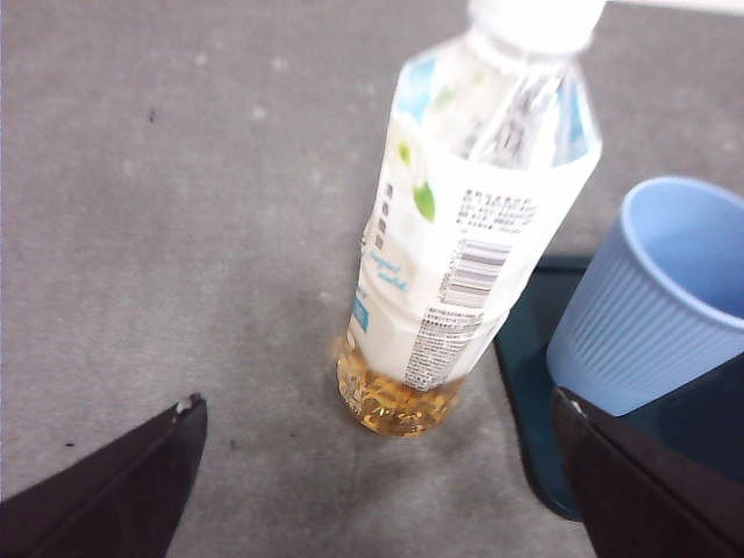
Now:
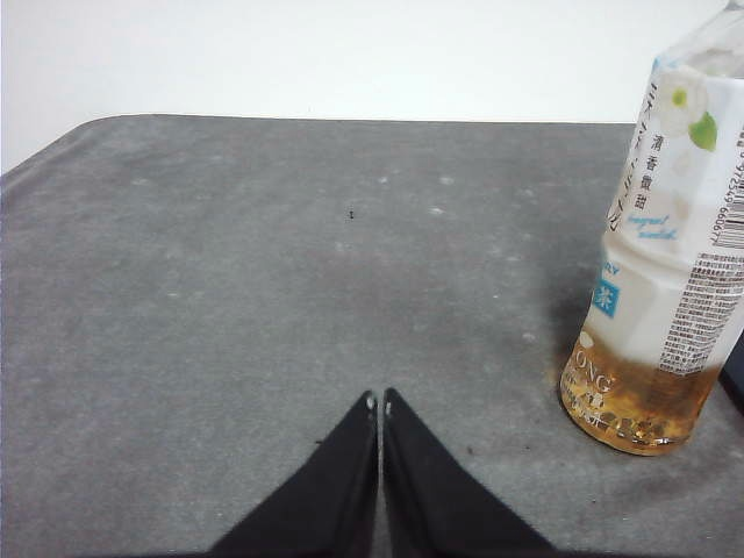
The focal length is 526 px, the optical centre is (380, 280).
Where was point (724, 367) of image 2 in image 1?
[501, 332]
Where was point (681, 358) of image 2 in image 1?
[422, 379]
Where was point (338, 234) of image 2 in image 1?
[131, 148]
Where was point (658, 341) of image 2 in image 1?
[400, 365]
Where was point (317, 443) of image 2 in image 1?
[70, 447]
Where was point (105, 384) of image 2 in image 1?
out of view
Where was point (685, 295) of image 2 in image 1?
[419, 337]
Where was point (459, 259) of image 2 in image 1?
[271, 189]
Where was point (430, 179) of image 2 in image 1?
[260, 61]
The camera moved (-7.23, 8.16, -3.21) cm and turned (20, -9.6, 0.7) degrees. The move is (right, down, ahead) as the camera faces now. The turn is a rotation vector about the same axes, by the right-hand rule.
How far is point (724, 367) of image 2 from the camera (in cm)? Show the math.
In image 1: (501, 332)
Lens distortion: small
Corrected for the turn = (501, 332) rotated by (-20, 9.6, -0.7) degrees = (620, 540)
Shift in y = 540 - 367 = 173 px
Pixels from centre = 540 - 280 = 260 px
Depth = (focal length * move down - pixels from centre * move ahead) / shift = (526 * 8.16 - 260 * (-3.21)) / 173 = (4292.16 - (-834.6)) / 173 = 5126.76 / 173 = 29.6 cm
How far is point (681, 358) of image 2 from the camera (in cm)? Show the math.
In image 1: (422, 379)
Lens distortion: small
Corrected for the turn = (422, 379) rotated by (-20, 9.6, -0.7) degrees = (529, 598)
Shift in y = 598 - 358 = 240 px
Pixels from centre = 598 - 280 = 318 px
Depth = (focal length * move down - pixels from centre * move ahead) / shift = (526 * 8.16 - 318 * (-3.21)) / 240 = (4292.16 - (-1020.78)) / 240 = 5312.94 / 240 = 22.1 cm
